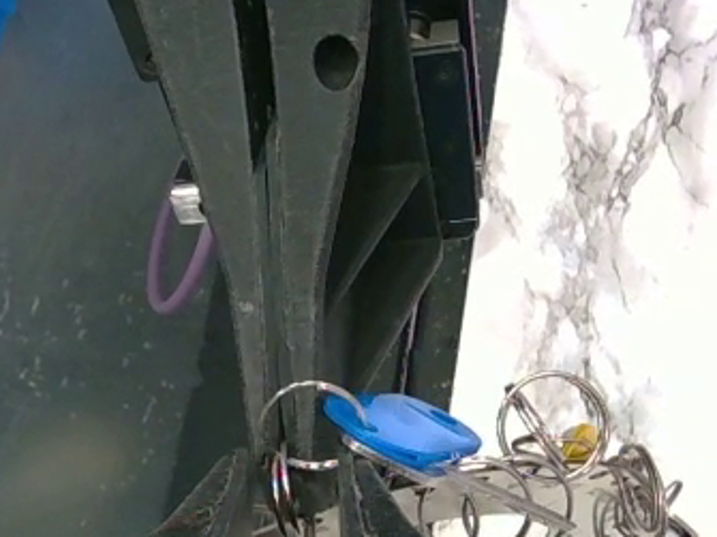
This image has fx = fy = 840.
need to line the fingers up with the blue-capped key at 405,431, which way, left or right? right
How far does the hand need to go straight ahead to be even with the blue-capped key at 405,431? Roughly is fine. approx. 1 centimetre
